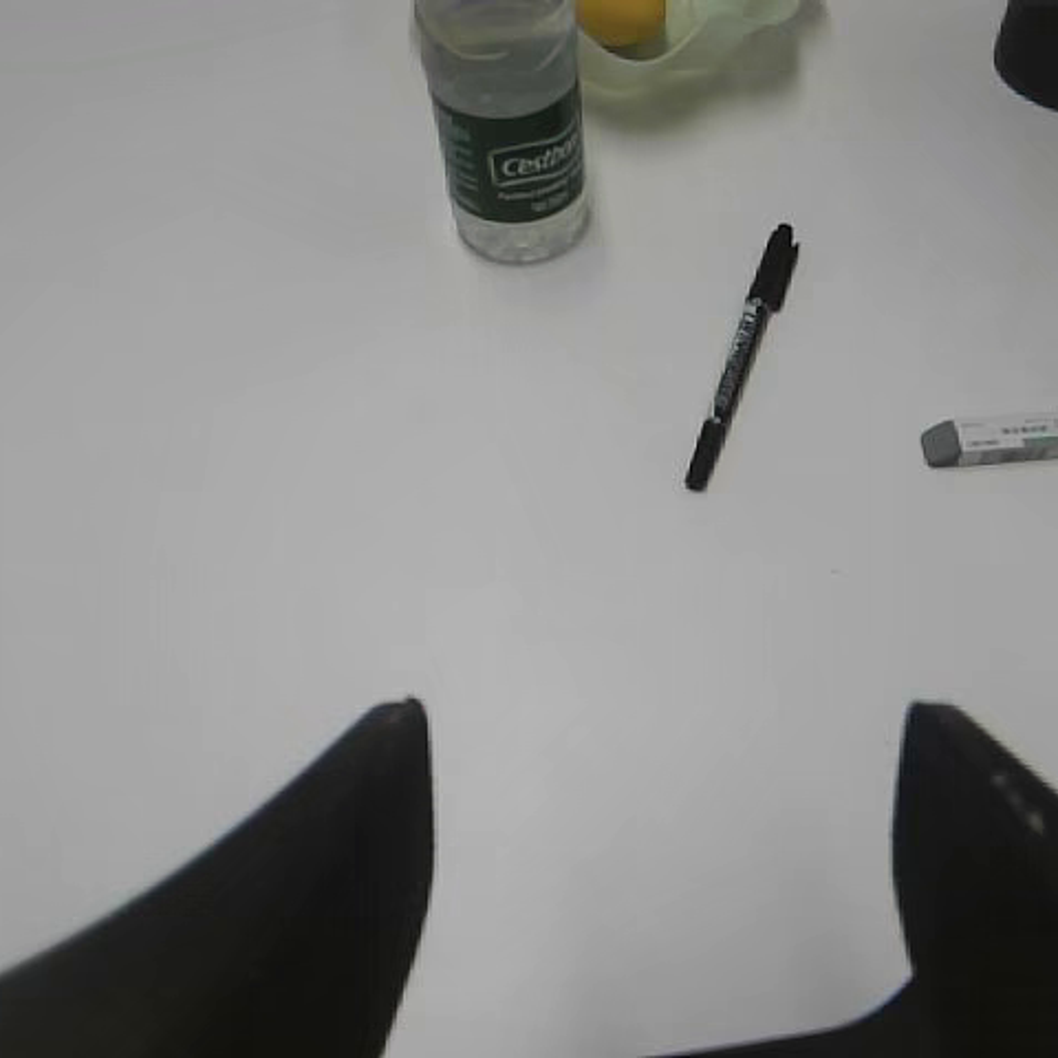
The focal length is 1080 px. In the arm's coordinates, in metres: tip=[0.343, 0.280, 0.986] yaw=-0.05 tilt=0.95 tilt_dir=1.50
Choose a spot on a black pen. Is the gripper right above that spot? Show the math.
Black pen: pixel (781, 254)
Going straight down, the gripper lands at: (624, 1041)
Error right in the image ≈ 0.061 m
Error up in the image ≈ 0.299 m
Image right, in the arm's axes = (cos(yaw), sin(yaw)) = (cos(-0.05), sin(-0.05)) = (0.999, -0.050)
Image up, in the arm's axes = (-sin(yaw), cos(yaw)) = (0.050, 0.999)
Move = error right × image right + error up × image up = 0.061 × (0.999, -0.050) + 0.299 × (0.050, 0.999) = (0.076, 0.296) m
Goal = tip + move = (0.343, 0.280) + (0.076, 0.296) = (0.419, 0.576) m
Distance to move = √(0.076² + 0.296²) = 0.306 m
Lined up (within 0.02 m)? 0.306 ≥ 0.02, so no
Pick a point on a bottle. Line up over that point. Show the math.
Bottle: pixel (497, 56)
Going straight down, the gripper lands at: (624, 1041)
Error right in the image ≈ -0.052 m
Error up in the image ≈ 0.303 m
Image right, in the arm's axes = (cos(yaw), sin(yaw)) = (cos(-0.05), sin(-0.05)) = (0.999, -0.050)
Image up, in the arm's axes = (-sin(yaw), cos(yaw)) = (0.050, 0.999)
Move = error right × image right + error up × image up = -0.052 × (0.999, -0.050) + 0.303 × (0.050, 0.999) = (-0.037, 0.305) m
Goal = tip + move = (0.343, 0.280) + (-0.037, 0.305) = (0.306, 0.585) m
Distance to move = √((-0.037)² + 0.305²) = 0.307 m
Lined up already (within 0.02 m)? 0.307 ≥ 0.02, so no
